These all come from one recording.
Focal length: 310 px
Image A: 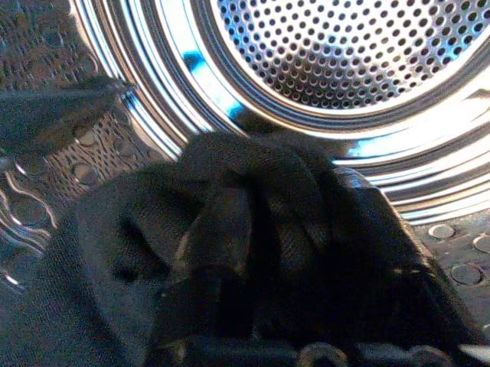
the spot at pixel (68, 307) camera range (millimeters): 92
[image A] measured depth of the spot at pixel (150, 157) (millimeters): 400
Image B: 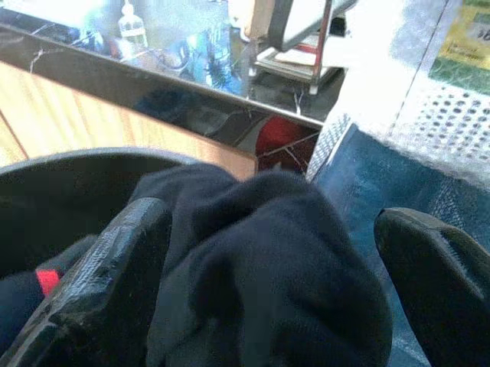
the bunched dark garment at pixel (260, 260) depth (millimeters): 94
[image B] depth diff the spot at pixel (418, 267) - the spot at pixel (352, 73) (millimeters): -205
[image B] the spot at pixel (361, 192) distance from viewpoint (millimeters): 331
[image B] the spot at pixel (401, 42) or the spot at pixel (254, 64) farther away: spot at pixel (254, 64)
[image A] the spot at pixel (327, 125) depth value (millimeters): 420
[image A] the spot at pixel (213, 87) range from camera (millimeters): 420
